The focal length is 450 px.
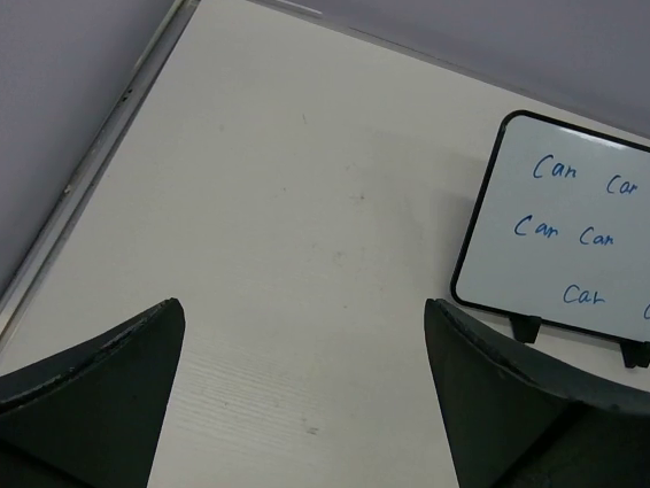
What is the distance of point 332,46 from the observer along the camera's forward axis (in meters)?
0.672

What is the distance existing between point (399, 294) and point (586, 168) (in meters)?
0.233

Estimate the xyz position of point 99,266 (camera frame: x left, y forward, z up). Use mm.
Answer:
(226, 446, -23)

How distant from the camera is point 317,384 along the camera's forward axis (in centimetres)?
43.8

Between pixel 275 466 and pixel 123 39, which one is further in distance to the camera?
pixel 123 39

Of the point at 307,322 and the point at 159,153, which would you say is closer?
the point at 307,322

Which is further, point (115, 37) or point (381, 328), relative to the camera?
point (115, 37)

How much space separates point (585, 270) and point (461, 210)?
158 mm

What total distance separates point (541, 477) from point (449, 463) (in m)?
0.407

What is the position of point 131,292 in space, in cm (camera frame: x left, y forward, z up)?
(19.1, 44.1, -4.8)

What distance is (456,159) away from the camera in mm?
619

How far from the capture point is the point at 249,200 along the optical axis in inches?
20.39

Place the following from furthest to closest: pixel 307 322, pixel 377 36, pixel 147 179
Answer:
1. pixel 377 36
2. pixel 147 179
3. pixel 307 322

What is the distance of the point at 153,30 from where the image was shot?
2.069 ft

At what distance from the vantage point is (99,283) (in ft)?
1.439

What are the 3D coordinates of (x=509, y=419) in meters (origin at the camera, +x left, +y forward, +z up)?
(-0.035, 0.084, -0.033)

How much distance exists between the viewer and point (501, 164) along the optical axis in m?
0.459

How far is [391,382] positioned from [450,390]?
0.349 metres

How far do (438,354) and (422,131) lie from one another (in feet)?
1.764

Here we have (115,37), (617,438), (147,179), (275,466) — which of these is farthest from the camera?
(115,37)

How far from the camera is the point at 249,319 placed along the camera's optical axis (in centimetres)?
45.3

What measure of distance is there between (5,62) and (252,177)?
0.253m

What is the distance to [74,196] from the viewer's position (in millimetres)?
484
